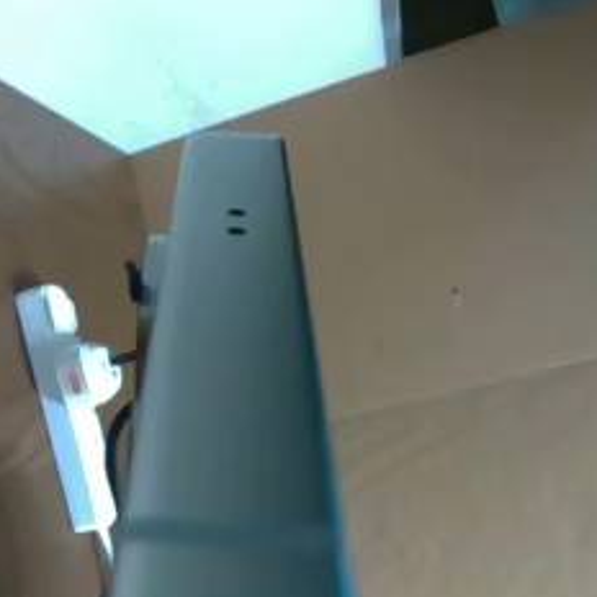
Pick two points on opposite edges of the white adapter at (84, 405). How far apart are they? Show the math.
Physical size ≈ 5.7 cm
Edge pixels: (43, 416), (111, 398)
Size in pixels = √((111 - 43)² + (416 - 398)²) = 70 px
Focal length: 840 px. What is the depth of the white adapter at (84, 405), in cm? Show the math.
Depth = focal length · physical size / size in pixels = 840 · 5.7 / 70 = 68.4 cm
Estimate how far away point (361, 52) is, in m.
0.963
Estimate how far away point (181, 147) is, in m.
1.118
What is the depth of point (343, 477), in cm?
103.4
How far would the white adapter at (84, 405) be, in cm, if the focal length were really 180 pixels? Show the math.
Depth = focal length · physical size / size in pixels = 180 · 5.7 / 70 = 14.7 cm
